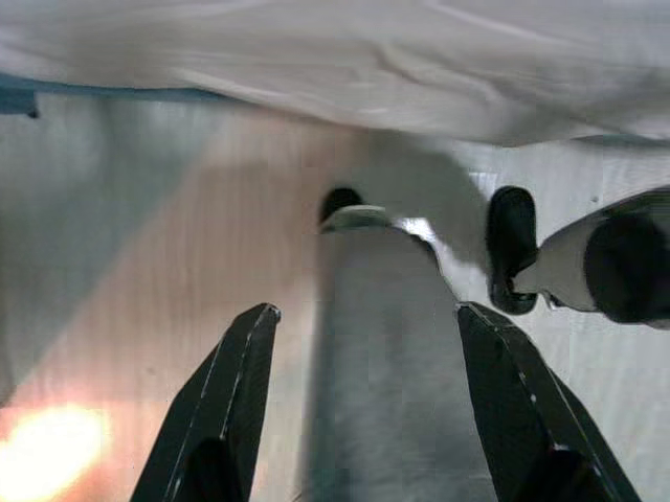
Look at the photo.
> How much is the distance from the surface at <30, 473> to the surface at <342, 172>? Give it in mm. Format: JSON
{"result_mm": 698}
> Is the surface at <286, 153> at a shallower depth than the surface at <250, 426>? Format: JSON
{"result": false}
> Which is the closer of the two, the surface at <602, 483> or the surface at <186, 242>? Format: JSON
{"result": "surface at <602, 483>"}
